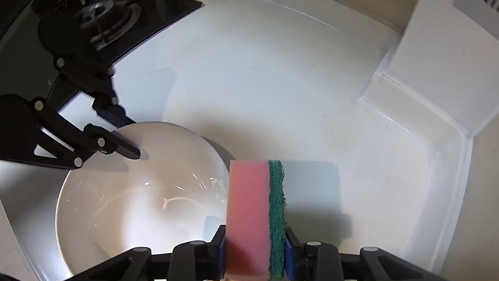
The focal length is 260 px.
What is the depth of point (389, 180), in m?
0.278
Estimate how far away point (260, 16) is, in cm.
41.3
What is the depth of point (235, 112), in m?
0.313
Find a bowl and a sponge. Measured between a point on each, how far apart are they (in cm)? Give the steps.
Bowl: at (164, 199), depth ≈ 24.9 cm
Sponge: at (255, 194), depth ≈ 13.1 cm
Gap in the image plane ≈ 9.3 cm
Depth gap = 24.9 - 13.1 = 11.8 cm
Total distance = sqrt(gap in the image plane^2 + depth gap^2) = sqrt(9.3^2 + 11.8^2) = 15.0 cm
